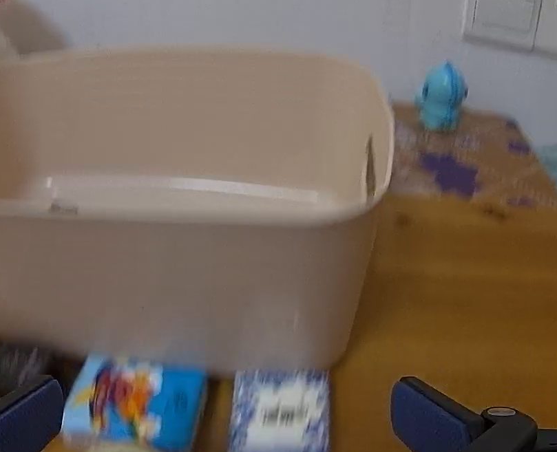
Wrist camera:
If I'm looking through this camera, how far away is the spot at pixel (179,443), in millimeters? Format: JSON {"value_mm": 213}
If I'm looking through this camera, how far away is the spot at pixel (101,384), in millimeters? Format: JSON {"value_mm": 235}
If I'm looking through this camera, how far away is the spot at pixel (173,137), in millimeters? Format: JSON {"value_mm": 392}
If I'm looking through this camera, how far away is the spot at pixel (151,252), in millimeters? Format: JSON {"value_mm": 200}
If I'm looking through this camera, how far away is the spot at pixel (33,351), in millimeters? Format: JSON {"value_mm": 238}
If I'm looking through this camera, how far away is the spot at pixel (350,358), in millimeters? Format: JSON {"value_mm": 282}
